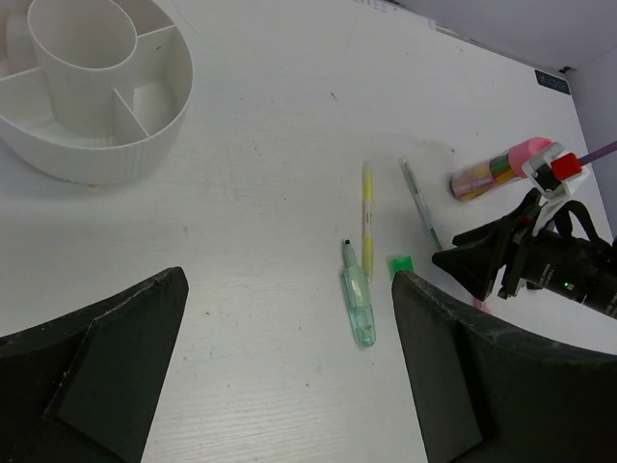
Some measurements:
Which direction and how far sideways to align the fingertips with the white organiser cup seen at x=92, y=159? No need to be exact.
0.14 m to the left.
In the approach direction, what's the distance between the fingertips and the white organiser cup seen at x=92, y=159? No need to be exact.
0.13 m.
